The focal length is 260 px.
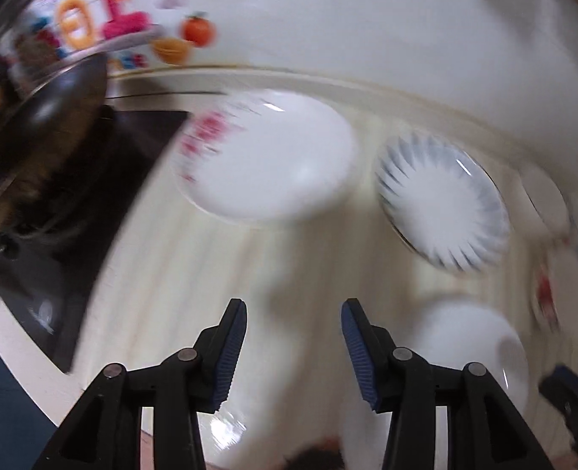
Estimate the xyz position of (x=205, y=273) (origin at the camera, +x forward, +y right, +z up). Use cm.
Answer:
(24.4, -8.2, -3.7)

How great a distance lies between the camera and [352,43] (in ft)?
0.827

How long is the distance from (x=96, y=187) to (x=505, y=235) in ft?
1.713

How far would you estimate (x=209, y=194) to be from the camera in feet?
0.926

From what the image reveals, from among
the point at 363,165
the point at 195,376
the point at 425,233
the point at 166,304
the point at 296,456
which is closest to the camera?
the point at 195,376

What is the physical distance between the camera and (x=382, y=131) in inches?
12.71

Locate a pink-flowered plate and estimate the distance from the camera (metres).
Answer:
[270, 156], 0.304 metres

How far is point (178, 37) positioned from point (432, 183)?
0.418 metres

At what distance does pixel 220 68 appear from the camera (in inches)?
13.08

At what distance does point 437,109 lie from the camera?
291 mm

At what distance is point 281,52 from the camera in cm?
29.1

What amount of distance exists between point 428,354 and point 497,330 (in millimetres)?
101

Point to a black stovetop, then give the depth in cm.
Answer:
(79, 219), 25.1 cm

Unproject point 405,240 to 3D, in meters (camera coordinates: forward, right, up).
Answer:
(0.254, 0.121, -0.006)

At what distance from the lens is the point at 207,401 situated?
0.202ft

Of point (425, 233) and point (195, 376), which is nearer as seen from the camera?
point (195, 376)

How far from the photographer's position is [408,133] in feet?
1.063

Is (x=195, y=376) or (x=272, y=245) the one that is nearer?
(x=195, y=376)

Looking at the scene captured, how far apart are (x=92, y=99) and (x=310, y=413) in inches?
14.56

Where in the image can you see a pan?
[28, 117]

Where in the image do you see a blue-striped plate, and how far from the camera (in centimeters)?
[444,206], 27.4 centimeters
